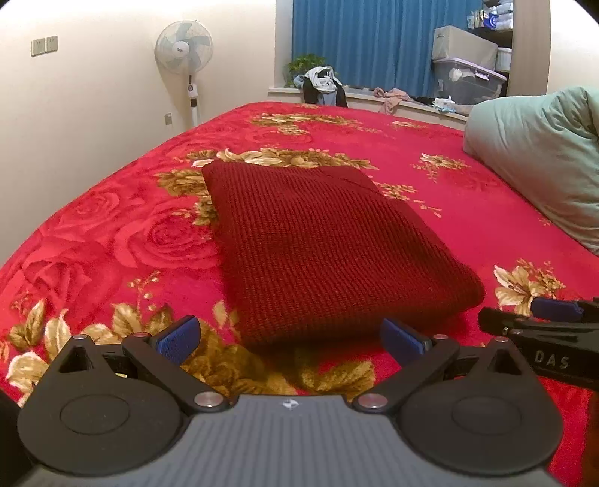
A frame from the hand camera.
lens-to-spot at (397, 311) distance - 23.2 cm.
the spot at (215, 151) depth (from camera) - 71.5 cm.
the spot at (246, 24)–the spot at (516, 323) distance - 225.1 cm.
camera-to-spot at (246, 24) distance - 153.3 cm.
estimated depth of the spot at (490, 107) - 74.8 cm.
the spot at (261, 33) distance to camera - 158.9 cm.
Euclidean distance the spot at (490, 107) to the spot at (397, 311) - 101.6 cm.
